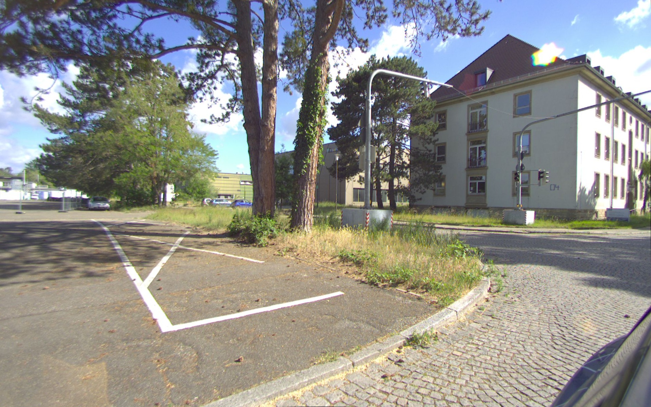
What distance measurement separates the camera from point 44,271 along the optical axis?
595 centimetres

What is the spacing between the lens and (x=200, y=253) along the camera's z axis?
7.84 meters

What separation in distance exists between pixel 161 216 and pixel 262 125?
13407 millimetres

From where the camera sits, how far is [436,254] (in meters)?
7.52

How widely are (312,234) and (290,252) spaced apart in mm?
2292

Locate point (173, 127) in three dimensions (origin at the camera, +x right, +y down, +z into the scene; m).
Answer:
(-15.18, -7.17, 34.49)

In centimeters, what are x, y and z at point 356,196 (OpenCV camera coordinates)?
(703, -62, 6751)

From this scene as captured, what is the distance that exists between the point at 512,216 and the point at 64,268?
22930 mm

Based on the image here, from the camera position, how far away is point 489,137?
3261 centimetres

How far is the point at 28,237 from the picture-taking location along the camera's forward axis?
9.31m

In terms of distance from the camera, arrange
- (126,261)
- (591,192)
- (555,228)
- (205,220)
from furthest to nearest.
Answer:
(591,192)
(555,228)
(205,220)
(126,261)

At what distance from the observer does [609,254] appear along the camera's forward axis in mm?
9625

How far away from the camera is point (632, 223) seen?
22928 mm

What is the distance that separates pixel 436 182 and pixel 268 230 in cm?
3119

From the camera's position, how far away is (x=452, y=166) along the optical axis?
1425 inches

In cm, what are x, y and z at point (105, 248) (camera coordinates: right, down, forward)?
(-519, 114, 811)

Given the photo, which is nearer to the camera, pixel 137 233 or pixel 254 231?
pixel 254 231

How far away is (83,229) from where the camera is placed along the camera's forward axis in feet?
38.1

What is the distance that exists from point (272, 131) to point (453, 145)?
30.0m

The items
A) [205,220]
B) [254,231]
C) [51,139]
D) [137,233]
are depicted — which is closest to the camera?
[254,231]

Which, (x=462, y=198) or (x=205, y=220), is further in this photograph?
(x=462, y=198)

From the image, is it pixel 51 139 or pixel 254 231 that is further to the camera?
pixel 51 139

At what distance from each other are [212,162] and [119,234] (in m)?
26.6
